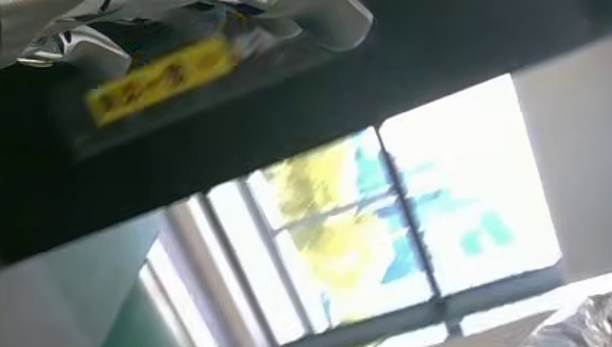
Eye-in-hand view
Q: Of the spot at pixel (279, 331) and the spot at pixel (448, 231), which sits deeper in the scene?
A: The spot at pixel (279, 331)
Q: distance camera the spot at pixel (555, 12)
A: 34 centimeters
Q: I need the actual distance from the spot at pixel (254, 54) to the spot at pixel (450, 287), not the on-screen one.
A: 254 centimeters
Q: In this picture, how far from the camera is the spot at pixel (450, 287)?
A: 276 centimeters
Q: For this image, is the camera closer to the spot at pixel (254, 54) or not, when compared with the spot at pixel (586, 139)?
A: Yes
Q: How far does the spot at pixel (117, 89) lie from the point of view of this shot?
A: 37 centimeters
